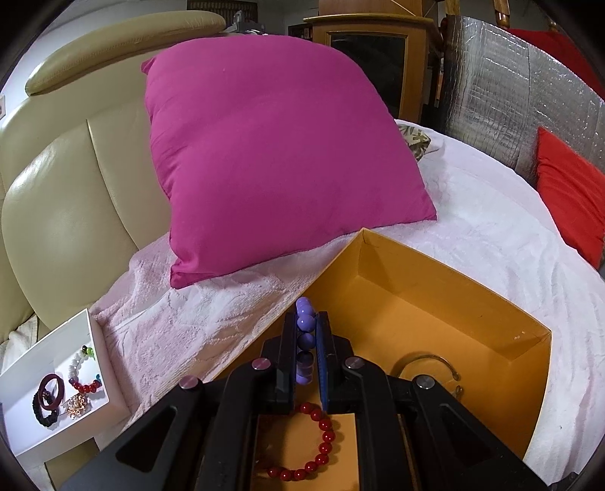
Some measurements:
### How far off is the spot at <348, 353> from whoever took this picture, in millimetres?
around 86 millimetres

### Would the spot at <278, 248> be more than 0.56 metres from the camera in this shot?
nope

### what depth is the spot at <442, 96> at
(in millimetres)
around 576 millimetres

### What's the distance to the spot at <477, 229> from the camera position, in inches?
around 12.6 inches

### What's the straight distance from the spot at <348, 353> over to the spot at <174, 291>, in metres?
around 0.216 metres

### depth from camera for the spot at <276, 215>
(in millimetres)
around 211 millimetres

